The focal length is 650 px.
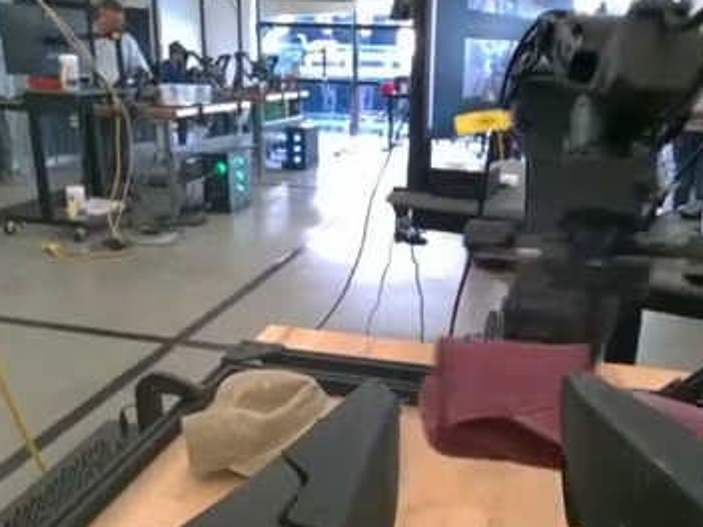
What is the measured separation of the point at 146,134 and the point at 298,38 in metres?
1.648

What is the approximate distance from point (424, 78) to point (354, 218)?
4010mm

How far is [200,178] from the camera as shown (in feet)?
17.735

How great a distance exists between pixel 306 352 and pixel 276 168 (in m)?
5.584

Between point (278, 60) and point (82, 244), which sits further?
point (278, 60)

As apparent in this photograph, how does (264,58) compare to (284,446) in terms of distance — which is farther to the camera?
(264,58)

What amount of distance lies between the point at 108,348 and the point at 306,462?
311.9 centimetres

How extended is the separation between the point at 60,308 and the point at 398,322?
1.715 m

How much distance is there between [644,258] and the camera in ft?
1.317

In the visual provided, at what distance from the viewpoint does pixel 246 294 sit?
361.8 centimetres

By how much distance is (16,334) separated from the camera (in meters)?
3.121

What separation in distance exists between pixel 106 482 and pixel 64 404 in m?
2.127

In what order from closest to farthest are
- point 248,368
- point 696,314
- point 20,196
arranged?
point 248,368 < point 696,314 < point 20,196

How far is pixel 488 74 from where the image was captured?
1268 mm

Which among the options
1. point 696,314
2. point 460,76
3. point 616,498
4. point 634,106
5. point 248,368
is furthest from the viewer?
point 460,76

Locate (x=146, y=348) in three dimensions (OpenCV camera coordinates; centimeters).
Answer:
(-90.6, 38.1, 298.2)

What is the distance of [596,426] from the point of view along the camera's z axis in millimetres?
84

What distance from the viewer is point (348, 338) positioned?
0.925 metres

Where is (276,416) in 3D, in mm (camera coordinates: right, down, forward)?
(-71, 147, 631)

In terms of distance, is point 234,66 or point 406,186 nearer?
point 406,186

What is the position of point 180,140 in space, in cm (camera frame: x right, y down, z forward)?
(-133.7, -97.3, 530.4)

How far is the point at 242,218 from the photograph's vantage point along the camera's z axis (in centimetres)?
523.9

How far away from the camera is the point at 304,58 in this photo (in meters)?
5.884
